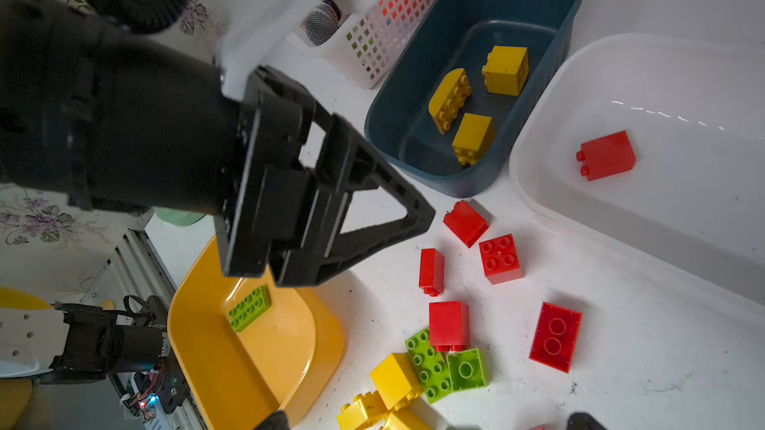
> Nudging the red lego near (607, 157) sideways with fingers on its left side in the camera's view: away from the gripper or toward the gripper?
away from the gripper
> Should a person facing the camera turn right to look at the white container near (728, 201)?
no
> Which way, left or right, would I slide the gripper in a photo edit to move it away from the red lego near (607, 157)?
left
